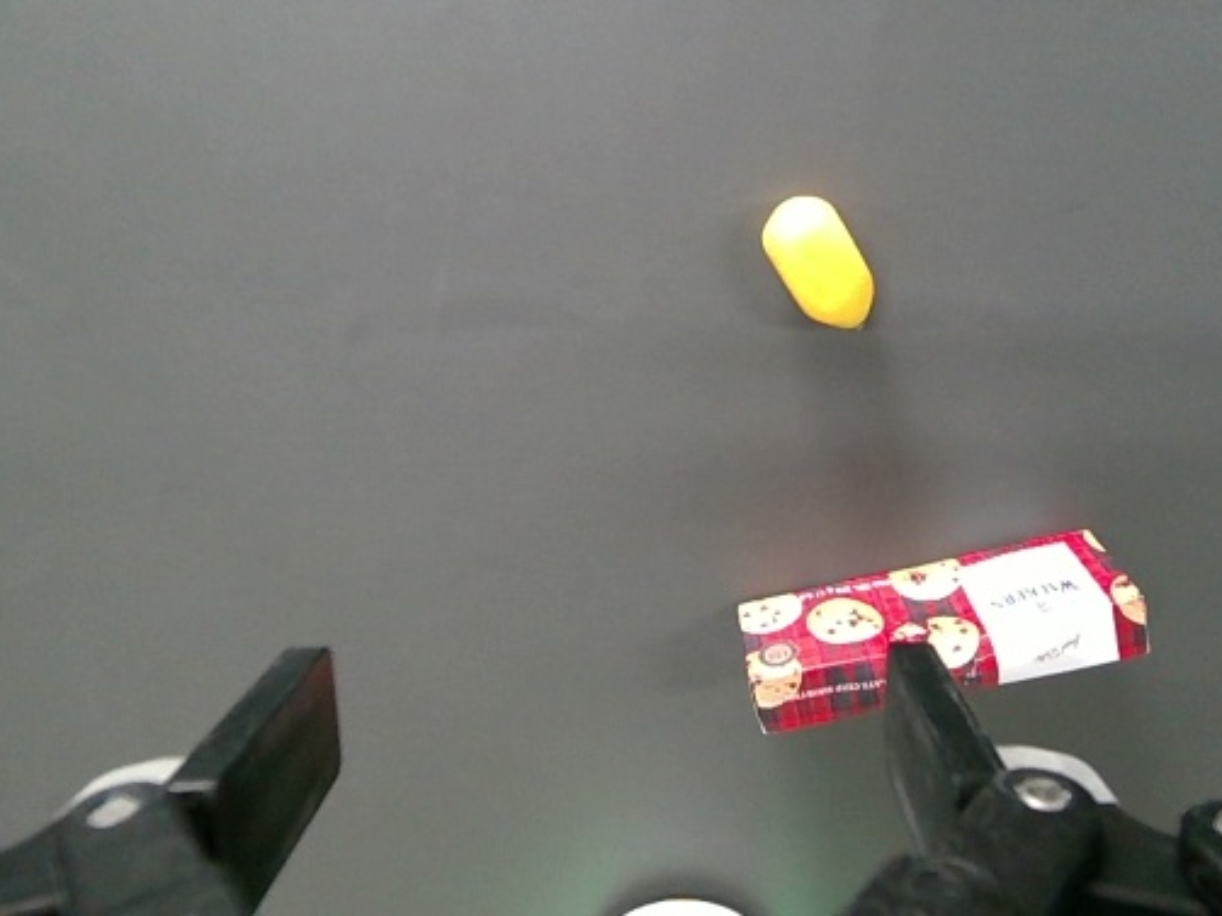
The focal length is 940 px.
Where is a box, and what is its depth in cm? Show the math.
Location: (1031, 611)
Endpoints: (747, 669), (1135, 587)
Span in pixels = √((1135 - 747)² + (669 - 587)²) = 397 px
Actual span ≈ 24.5 cm
Depth = focal length · actual span / span in pixels = 940 · 24.5 / 397 = 58.0 cm
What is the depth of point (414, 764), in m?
0.665
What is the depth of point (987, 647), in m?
0.558
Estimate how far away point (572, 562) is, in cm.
62.9
